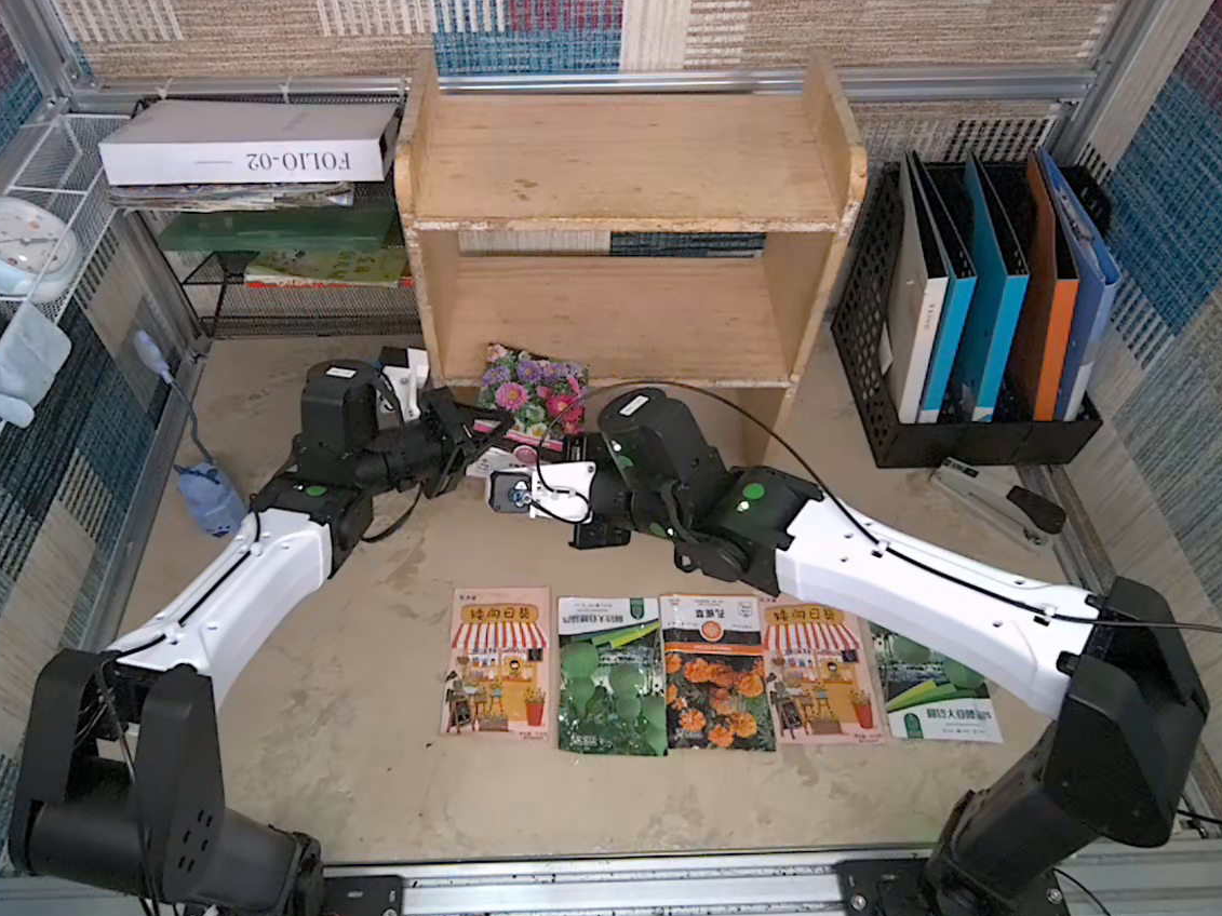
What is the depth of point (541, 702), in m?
0.874
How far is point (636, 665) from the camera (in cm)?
89.8
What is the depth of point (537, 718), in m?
0.864
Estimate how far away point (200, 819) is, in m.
0.458
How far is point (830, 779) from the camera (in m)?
0.829
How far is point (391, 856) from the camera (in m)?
0.788
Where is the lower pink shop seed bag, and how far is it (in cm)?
(497, 678), 89.3 cm
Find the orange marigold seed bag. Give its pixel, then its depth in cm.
(716, 695), 87.7 cm
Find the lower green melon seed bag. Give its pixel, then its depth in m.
(613, 701), 0.874 m
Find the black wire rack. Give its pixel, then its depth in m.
(327, 256), 1.039 m
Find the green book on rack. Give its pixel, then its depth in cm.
(287, 241), 95.3 cm
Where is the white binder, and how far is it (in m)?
(918, 306), 0.866 m
